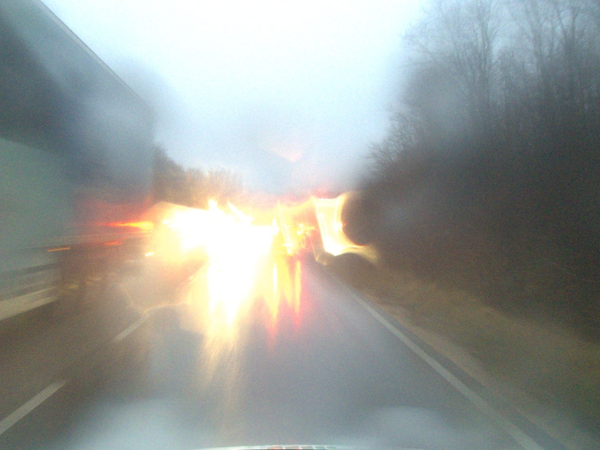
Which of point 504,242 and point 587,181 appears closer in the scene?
point 587,181

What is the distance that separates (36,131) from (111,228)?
12.0ft

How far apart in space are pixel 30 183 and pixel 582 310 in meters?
11.6

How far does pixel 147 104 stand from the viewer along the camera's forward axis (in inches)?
522

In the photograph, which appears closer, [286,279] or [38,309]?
[38,309]

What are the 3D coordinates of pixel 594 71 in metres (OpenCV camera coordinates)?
(8.02, -4.00, 16.72)

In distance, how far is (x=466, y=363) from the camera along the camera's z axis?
7127 mm

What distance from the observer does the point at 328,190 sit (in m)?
73.5

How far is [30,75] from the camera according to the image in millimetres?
6899

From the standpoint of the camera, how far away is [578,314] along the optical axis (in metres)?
14.5

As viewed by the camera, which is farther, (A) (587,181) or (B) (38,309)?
(A) (587,181)

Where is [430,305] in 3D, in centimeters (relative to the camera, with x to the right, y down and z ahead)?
(240, 141, 1123)

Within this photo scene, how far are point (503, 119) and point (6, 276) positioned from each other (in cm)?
1959

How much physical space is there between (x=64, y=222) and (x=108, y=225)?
2037 mm

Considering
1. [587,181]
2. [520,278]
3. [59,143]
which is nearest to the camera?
[59,143]

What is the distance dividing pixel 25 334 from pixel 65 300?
1.63 m

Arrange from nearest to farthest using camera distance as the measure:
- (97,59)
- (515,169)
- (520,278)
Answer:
(97,59) < (520,278) < (515,169)

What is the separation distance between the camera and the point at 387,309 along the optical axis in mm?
11629

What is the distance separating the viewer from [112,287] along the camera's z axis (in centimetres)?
1093

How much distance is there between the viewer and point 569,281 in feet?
43.2

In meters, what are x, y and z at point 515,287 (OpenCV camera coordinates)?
(6.44, 1.78, 18.32)

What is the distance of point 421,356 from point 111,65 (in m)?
6.74

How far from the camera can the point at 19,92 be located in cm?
660
